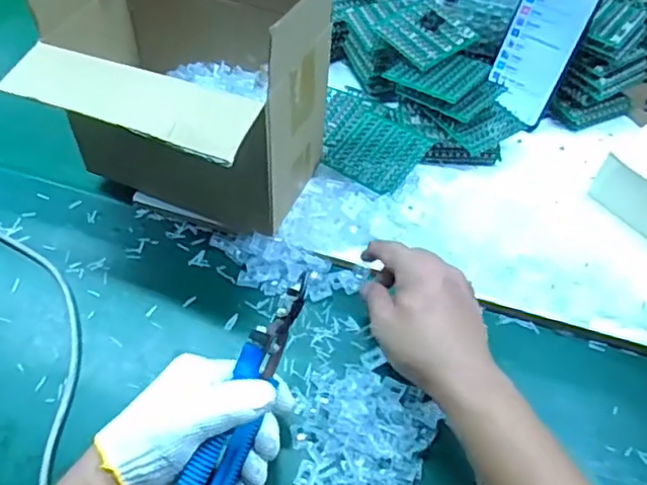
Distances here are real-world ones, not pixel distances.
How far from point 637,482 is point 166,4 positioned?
0.589m

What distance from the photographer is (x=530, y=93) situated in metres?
0.714

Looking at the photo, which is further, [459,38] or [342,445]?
[459,38]

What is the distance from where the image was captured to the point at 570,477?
0.425m

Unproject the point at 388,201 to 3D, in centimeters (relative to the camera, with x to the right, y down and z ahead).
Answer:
(6.2, -4.0, 61.9)

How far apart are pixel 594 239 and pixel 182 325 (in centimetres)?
39.1

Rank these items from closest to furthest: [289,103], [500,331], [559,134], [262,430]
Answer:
[262,430]
[289,103]
[500,331]
[559,134]

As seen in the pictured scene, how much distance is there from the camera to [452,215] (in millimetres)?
607

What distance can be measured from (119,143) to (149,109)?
0.443 ft

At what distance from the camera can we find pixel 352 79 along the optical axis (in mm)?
771

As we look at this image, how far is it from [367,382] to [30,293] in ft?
1.071

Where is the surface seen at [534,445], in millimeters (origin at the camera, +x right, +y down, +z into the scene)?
(137, 132, 434)

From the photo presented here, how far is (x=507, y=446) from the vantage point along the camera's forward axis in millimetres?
439

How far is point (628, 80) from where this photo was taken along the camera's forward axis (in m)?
0.709

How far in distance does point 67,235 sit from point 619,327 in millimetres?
529

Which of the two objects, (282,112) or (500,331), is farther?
(500,331)

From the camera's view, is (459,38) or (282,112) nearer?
(282,112)

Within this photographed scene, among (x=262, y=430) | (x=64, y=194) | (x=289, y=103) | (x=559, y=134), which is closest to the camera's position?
(x=262, y=430)

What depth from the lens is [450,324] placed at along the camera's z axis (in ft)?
1.561

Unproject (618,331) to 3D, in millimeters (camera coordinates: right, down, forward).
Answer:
(256, 77, 580)

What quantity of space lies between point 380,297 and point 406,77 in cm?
27.3

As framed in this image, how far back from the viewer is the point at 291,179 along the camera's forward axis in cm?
62.5

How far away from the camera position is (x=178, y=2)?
1.993 ft
